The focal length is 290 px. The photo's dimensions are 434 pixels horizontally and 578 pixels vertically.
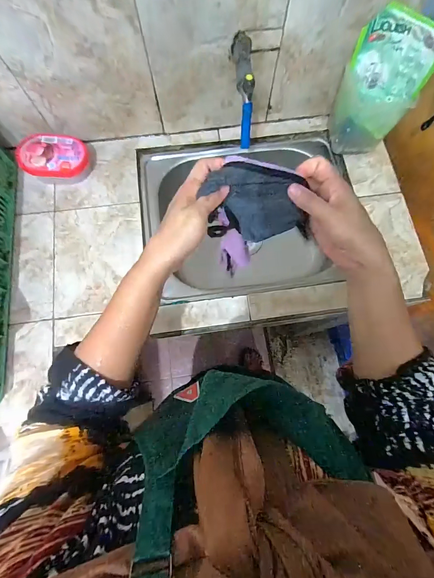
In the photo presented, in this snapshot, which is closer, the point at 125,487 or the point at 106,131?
the point at 125,487

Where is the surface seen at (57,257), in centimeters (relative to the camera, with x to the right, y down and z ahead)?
(-34.6, -6.9, 62.4)

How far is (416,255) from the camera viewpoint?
24.34 inches

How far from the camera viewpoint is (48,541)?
196 millimetres

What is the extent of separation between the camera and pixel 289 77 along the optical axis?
60.6 cm

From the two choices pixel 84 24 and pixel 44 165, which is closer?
pixel 84 24

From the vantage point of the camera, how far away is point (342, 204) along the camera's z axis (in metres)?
0.311

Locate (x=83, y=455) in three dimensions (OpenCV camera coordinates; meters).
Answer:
(-0.125, 0.155, 0.268)

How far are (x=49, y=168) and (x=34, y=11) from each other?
0.260 meters

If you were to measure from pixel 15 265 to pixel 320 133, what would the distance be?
2.556 feet

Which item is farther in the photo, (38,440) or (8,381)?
(8,381)

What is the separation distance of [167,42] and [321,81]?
0.335 metres

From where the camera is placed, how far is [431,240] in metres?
0.791

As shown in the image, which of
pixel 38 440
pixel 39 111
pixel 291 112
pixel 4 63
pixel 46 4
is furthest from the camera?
pixel 291 112

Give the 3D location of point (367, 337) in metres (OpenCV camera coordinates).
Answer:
(0.173, 0.056, 0.331)

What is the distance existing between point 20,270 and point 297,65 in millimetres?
714

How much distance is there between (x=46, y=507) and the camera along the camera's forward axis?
21.6cm

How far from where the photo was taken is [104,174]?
68.0cm

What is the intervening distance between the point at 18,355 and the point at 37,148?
445 millimetres

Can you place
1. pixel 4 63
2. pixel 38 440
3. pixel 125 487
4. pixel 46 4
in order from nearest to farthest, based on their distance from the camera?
1. pixel 125 487
2. pixel 38 440
3. pixel 46 4
4. pixel 4 63

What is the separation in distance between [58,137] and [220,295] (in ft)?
1.669

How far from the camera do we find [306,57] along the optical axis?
569 millimetres

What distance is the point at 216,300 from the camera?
609 millimetres
